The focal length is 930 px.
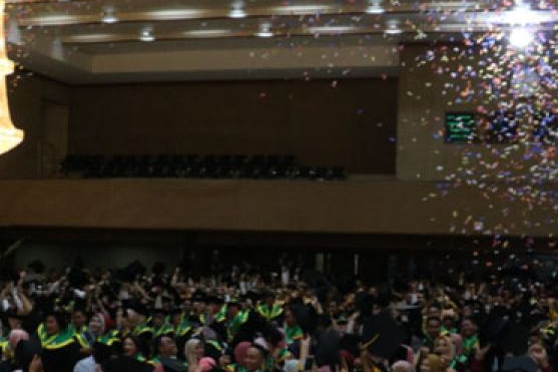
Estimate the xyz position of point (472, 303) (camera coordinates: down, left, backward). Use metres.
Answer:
(1.79, -2.97, -14.04)

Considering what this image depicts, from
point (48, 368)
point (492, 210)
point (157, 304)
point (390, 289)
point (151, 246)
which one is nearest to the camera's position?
point (48, 368)

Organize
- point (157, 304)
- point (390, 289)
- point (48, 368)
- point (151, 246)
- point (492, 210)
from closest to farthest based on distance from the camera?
1. point (48, 368)
2. point (157, 304)
3. point (390, 289)
4. point (492, 210)
5. point (151, 246)

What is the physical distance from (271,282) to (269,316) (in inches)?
313

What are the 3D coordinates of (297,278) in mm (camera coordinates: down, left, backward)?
(2007, -394, -20191)

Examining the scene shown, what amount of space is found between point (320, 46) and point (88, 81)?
760 centimetres

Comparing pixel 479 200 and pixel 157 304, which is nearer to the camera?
pixel 157 304

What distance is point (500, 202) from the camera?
2101 cm

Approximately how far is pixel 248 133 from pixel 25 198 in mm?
6212

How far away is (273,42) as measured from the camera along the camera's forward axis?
22114mm

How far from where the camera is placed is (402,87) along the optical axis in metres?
22.1

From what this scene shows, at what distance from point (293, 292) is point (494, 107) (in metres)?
8.33

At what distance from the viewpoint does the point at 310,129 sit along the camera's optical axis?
25.8 m

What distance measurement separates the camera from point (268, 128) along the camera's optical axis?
2611cm

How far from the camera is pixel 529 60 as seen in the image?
820 inches

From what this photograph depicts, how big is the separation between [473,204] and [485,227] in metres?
0.60

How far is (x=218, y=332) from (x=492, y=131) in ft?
38.4

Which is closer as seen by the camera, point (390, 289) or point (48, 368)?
point (48, 368)

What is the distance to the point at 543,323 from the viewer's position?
11.7m

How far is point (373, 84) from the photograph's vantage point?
25081 mm

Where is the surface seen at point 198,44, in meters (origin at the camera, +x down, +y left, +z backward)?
(-3.39, 1.92, -23.13)

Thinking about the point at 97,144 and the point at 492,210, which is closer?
the point at 492,210

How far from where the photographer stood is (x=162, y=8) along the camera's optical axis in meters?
18.9
